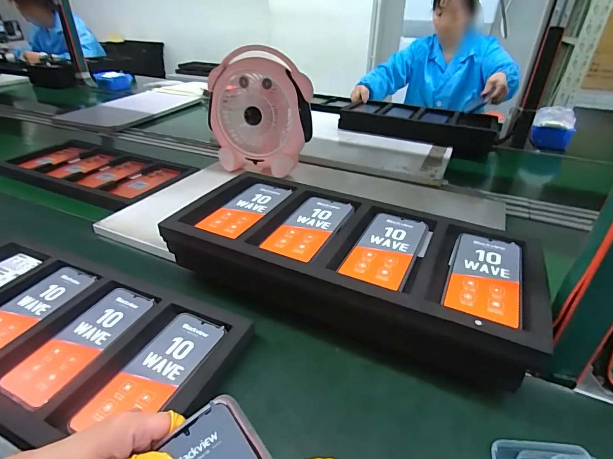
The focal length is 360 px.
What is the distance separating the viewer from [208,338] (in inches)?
17.94

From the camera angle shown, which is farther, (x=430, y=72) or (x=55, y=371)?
(x=430, y=72)

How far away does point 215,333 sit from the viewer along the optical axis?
46.2cm

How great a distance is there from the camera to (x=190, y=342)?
45.1 centimetres

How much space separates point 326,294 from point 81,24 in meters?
2.599

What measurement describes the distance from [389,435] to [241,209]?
0.365 meters

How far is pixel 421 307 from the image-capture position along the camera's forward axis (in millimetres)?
377

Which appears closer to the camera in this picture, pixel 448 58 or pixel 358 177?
pixel 358 177

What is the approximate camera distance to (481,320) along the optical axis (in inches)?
14.18

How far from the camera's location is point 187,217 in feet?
1.768

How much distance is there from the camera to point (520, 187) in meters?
1.242

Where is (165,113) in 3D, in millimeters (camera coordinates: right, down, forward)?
(-527, -436, 1369)

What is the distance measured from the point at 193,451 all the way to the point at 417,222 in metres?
0.406

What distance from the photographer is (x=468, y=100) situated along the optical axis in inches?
59.36

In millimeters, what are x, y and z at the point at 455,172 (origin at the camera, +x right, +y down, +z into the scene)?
(424, -161, 1023)

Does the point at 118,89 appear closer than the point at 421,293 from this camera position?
No

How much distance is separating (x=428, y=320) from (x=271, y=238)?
226 mm

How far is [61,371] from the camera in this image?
1.390ft

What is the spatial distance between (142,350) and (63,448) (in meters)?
0.177

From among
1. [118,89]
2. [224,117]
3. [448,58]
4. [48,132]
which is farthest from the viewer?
[118,89]

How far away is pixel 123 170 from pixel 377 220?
71.3 centimetres

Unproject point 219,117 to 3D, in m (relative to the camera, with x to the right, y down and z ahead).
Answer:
(-0.210, -0.273, 0.884)

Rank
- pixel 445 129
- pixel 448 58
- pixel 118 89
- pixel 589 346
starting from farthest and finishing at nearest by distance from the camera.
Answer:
pixel 118 89 > pixel 448 58 > pixel 445 129 > pixel 589 346
